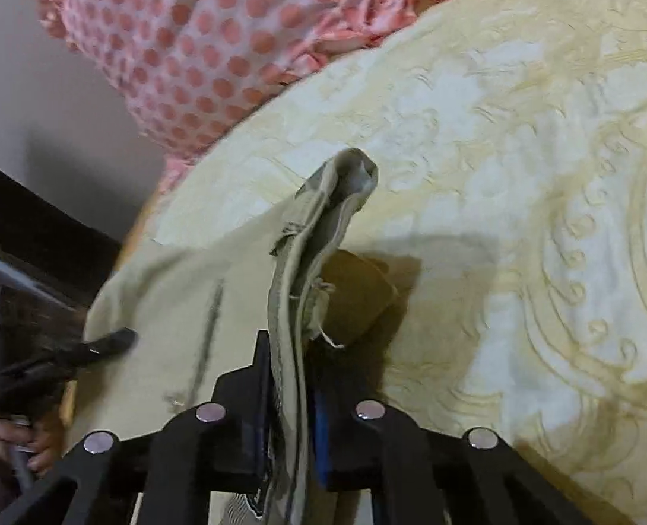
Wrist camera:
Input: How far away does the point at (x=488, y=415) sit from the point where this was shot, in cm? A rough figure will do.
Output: 9 centimeters.
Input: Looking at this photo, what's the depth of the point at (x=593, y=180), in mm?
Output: Somewhere near 91 millimeters.
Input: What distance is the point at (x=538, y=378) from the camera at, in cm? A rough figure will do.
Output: I'd say 8 centimeters.
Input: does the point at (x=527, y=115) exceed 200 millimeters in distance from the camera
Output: no
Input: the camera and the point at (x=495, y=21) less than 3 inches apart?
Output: no
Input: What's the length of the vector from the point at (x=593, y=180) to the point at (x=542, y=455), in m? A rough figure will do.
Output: Approximately 0.08 meters.
